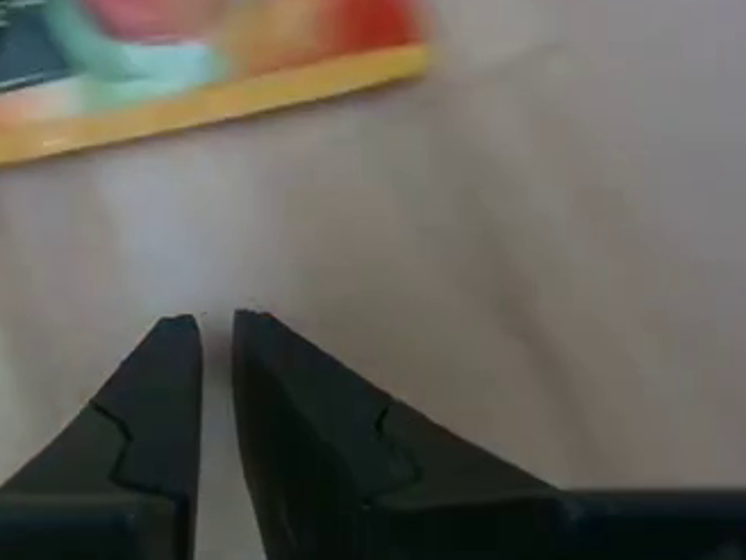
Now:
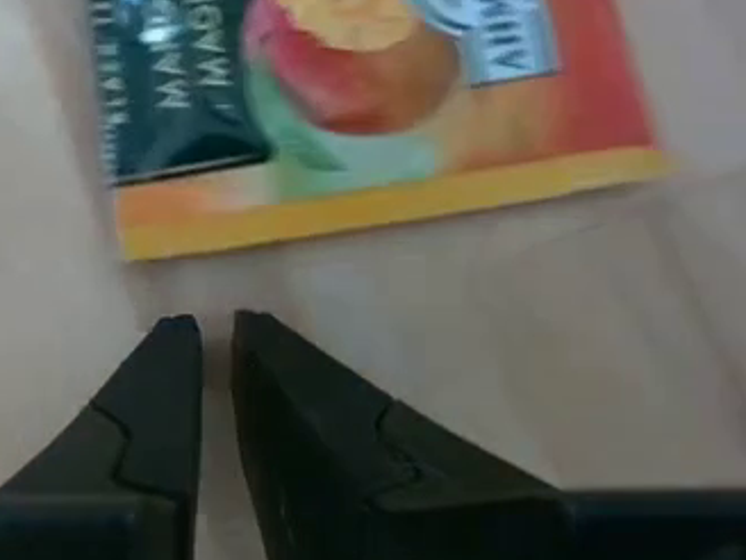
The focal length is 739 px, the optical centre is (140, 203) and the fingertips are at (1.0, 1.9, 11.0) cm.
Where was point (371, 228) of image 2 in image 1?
[167, 133]
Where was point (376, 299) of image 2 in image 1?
[172, 200]
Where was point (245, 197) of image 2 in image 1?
[55, 109]
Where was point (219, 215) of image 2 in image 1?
[32, 127]
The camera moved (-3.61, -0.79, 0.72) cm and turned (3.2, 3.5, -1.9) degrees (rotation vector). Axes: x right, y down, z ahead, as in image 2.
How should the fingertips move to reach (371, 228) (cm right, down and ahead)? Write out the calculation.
In image 1: (167, 133)
Lens distortion: small
Without the rotation = (167, 133) rotated by (-3.2, -3.5, 1.9) degrees = (123, 175)
Disparity in x = 123 - 371 = -248 px
Pixels from centre = 123 - 140 = -17 px
Depth = (focal length · move right - pixels from centre · move ahead) / disparity = (739 · (-3.61) - (-17) · 0.72) / (-248) = (-2667.79 - (-12.24)) / (-248) = -2655.55 / (-248) = 10.7 cm
Right of the camera = (x - centre x) · depth / focal length = (371 - 140) · 10.7 / 739 = 3.3 cm
Down from the camera = (y - centre y) · depth / focal length = (228 - 203) · 10.7 / 739 = 0.4 cm
From the fingertips = (right, down, depth) - fingertips = (3.3, 0.4, 10.7) - (1.0, 1.9, 11.0) = (2.3, -1.5, -0.3) cm
Between the fingers? maybe
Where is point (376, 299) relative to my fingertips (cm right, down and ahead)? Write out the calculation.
In image 1: (172, 200)
Lens distortion: small
Without the rotation = (172, 200) rotated by (-3.2, -3.5, 1.9) degrees = (126, 242)
Disparity in x = 126 - 376 = -250 px
Pixels from centre = 126 - 140 = -14 px
Depth = (focal length · move right - pixels from centre · move ahead) / disparity = (739 · (-3.61) - (-14) · 0.72) / (-250) = (-2667.79 - (-10.08)) / (-250) = -2657.71 / (-250) = 10.6 cm
Right of the camera = (x - centre x) · depth / focal length = (376 - 140) · 10.6 / 739 = 3.4 cm
Down from the camera = (y - centre y) · depth / focal length = (299 - 203) · 10.6 / 739 = 1.4 cm
From the fingertips = (right, down, depth) - fingertips = (3.4, 1.4, 10.6) - (1.0, 1.9, 11.0) = (2.4, -0.5, -0.4) cm
Between the fingers? maybe
